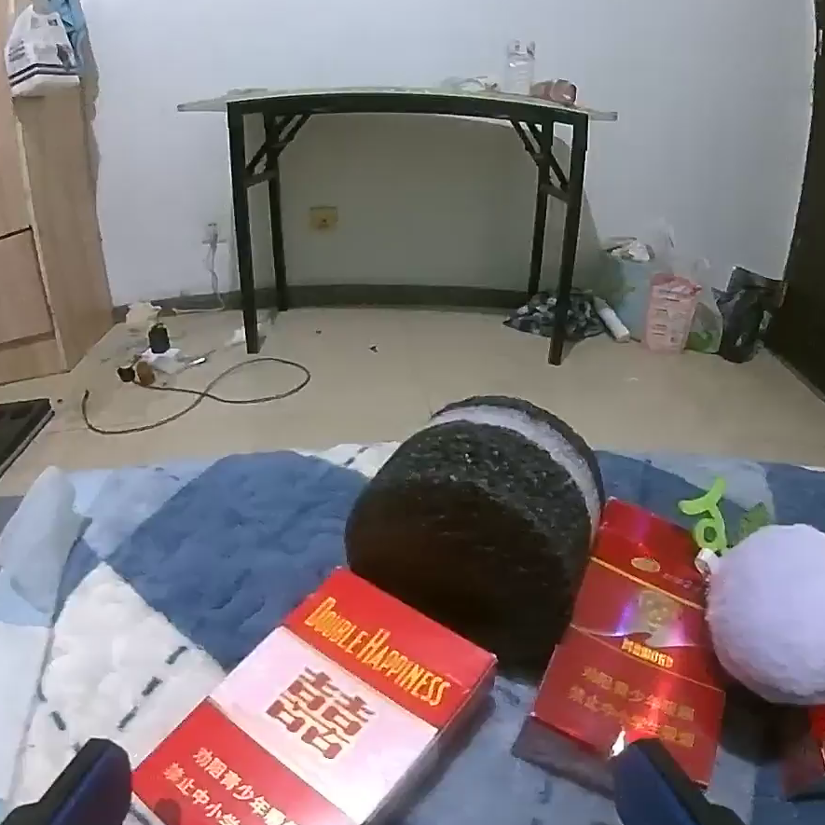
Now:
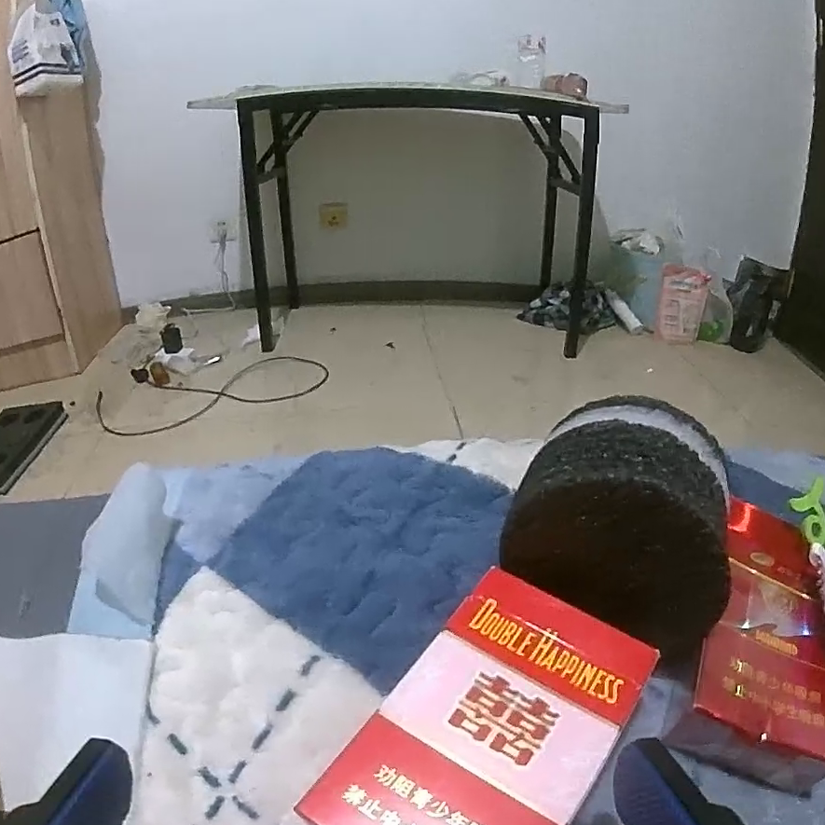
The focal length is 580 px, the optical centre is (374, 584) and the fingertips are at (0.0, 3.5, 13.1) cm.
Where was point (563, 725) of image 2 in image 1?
[376, 723]
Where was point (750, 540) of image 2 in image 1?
[632, 544]
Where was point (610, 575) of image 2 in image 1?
[445, 576]
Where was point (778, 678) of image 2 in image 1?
[642, 690]
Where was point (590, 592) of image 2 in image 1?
[432, 593]
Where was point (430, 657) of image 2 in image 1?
[262, 650]
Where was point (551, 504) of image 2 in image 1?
[382, 505]
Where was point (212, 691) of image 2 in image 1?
[92, 675]
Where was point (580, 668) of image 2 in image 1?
[407, 669]
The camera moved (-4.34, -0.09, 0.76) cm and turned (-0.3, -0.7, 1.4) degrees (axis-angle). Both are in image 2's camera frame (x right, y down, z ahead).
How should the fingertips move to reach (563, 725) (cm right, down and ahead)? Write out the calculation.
Match in image 1: (376, 723)
Lens distortion: small
Without the rotation = (376, 723) rotated by (0.3, 0.7, -1.4) degrees = (386, 720)
Parallax in x = 386 - 563 = -177 px
Pixels from centre = 386 - 374 = 12 px
Depth = (focal length · move right - pixels from centre · move ahead) / parallax = (580 · (-4.34) - 12 · 0.76) / (-177) = (-2517.2 - 9.12) / (-177) = -2526.32 / (-177) = 14.3 cm
Right of the camera ≈ 5.0 cm
Down from the camera ≈ 3.7 cm
Offset = (right, down, depth) - fingertips = (5.0, 3.7, 14.3) - (0.0, 3.5, 13.1) = (5.0, 0.2, 1.2) cm
Between the fingers? maybe
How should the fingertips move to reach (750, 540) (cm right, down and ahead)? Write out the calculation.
Match in image 1: (632, 544)
Lens distortion: too large to triangulate
Depth by eye ≈ 17.3 cm
Right of the camera ≈ 13.3 cm
Down from the camera ≈ -1.6 cm
Offset = (right, down, depth) - fingertips = (13.3, -1.6, 17.3) - (0.0, 3.5, 13.1) = (13.3, -5.1, 4.2) cm
Between the fingers? no
